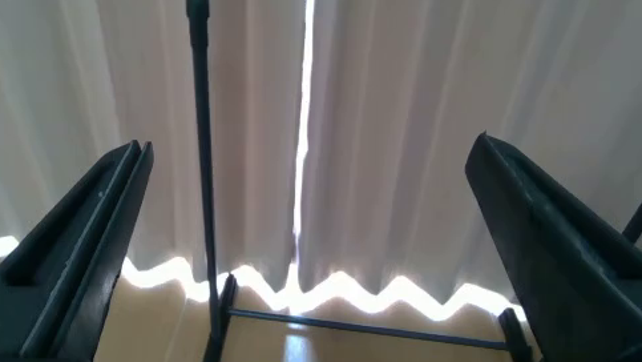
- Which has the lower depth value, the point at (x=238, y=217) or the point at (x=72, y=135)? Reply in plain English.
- The point at (x=72, y=135) is nearer the lens.
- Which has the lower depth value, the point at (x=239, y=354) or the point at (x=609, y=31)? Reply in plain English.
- The point at (x=609, y=31) is nearer the lens.
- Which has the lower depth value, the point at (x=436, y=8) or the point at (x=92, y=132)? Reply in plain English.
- The point at (x=436, y=8) is nearer the lens.
